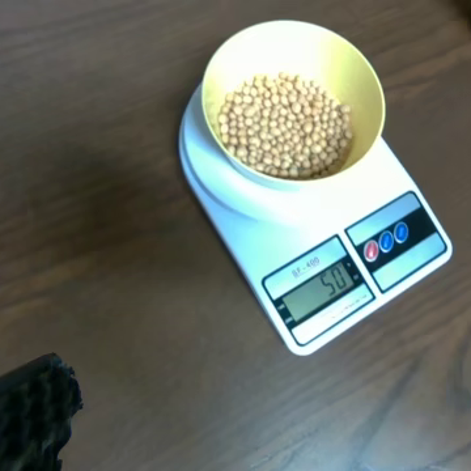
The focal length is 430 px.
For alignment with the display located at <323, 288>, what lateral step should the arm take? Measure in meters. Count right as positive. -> +0.030
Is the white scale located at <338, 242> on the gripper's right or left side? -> right
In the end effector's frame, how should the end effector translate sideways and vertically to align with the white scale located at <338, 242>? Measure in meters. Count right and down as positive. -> (+0.041, +0.071)
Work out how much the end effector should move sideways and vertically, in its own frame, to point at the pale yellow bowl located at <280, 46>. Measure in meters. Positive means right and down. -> (-0.001, -0.060)
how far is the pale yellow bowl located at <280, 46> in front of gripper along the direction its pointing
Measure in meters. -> 0.259
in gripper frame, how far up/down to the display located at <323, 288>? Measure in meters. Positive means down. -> +0.096
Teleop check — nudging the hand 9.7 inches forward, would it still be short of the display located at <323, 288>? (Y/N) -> N
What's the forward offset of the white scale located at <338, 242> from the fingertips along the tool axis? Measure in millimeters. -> 209
